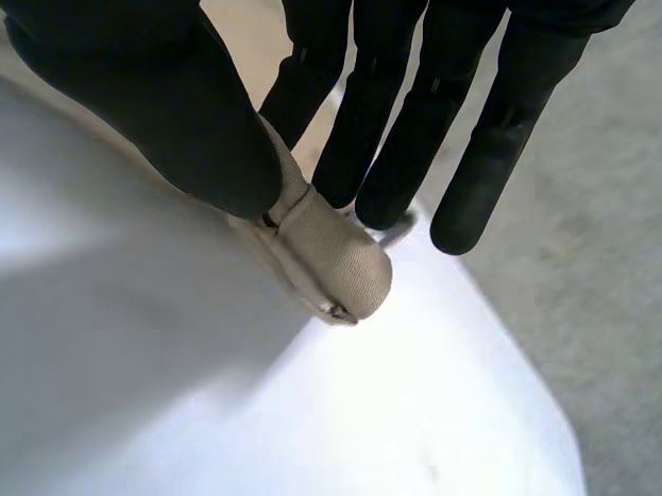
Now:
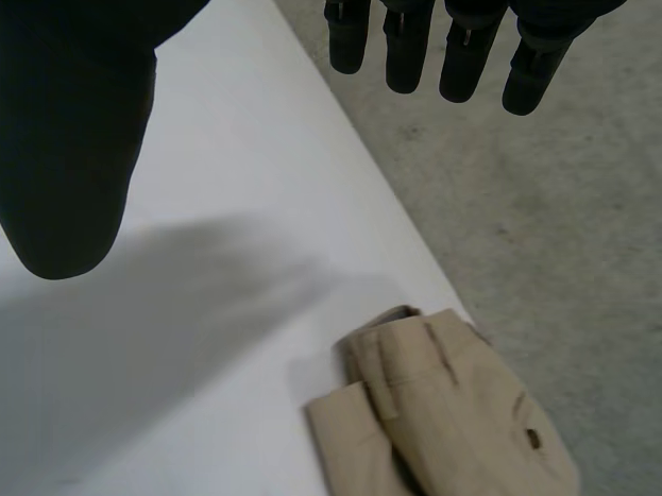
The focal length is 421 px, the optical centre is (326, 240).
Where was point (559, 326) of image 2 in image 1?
[614, 351]
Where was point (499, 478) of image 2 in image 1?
out of view
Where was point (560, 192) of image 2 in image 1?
[609, 212]
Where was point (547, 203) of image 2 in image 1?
[595, 224]
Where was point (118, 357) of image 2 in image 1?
out of view
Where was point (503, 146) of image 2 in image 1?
[543, 166]
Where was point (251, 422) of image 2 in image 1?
out of view
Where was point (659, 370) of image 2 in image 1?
out of view
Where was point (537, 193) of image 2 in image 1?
[583, 214]
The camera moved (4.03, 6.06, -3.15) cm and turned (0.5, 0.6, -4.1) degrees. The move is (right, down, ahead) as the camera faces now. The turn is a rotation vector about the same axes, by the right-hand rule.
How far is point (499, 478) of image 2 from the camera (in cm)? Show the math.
Match in image 1: out of view, so can't triangulate
Depth: about 24.7 cm
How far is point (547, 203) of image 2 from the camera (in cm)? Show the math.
Match in image 1: (595, 224)
Lens distortion: small
Without the rotation = (595, 224) rotated by (-0.5, -0.6, 4.1) degrees = (589, 247)
Shift in y = 247 - 203 = 44 px
Pixels from centre = 247 - 240 = 7 px
Depth = (focal length * move down - pixels from centre * move ahead) / shift = (421 * 6.06 - 7 * (-3.15)) / 44 = (2551.26 - (-22.05)) / 44 = 2573.31 / 44 = 58.5 cm
